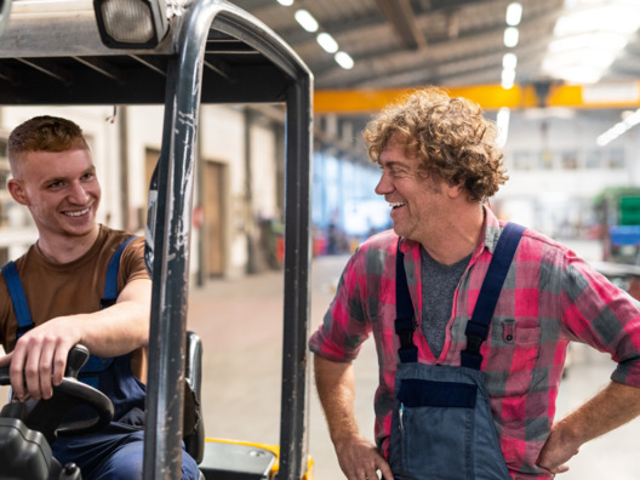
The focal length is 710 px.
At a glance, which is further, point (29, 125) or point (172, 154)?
point (29, 125)

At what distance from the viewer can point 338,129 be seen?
97.6ft

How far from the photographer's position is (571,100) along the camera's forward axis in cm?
1577

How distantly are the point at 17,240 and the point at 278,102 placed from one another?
22.5ft

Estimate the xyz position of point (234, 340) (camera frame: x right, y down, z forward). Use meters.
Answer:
(-1.07, 1.25, 8.86)

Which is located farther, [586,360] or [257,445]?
[586,360]

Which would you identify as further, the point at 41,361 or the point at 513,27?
the point at 513,27

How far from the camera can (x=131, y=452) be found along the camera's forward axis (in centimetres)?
184

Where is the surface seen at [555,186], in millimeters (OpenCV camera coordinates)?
(11033, -2530, 34030)

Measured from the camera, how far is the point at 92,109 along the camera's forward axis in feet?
34.0

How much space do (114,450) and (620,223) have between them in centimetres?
1407

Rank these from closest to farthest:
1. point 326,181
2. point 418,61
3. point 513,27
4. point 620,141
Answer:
point 513,27, point 418,61, point 326,181, point 620,141

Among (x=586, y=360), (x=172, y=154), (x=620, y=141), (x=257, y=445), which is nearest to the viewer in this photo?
(x=172, y=154)

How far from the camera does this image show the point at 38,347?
1394 mm

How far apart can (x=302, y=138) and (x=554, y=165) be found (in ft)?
112

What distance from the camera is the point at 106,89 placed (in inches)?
85.4

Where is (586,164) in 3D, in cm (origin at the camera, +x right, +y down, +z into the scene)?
(1249, -356, 3420)

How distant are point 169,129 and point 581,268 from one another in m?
1.22

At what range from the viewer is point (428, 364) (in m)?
2.01

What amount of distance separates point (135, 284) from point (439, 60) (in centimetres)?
1829

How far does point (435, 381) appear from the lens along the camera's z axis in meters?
1.96

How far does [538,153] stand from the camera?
34.4 metres

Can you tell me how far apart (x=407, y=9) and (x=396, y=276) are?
1160 centimetres
